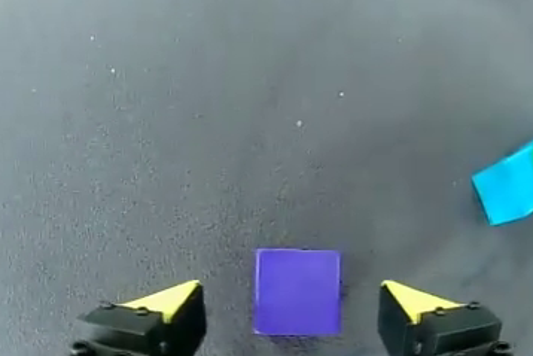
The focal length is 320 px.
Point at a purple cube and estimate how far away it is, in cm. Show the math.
Location: (297, 289)
Edge pixels: (253, 291), (340, 291)
Size in pixels = 340 - 253 = 87 px
Physical size ≈ 2.9 cm
Depth = focal length × physical size / size in pixels = 320 × 2.9 / 87 = 10.7 cm
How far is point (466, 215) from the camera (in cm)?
14.6
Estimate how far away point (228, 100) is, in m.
0.148
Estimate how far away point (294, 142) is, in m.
0.145
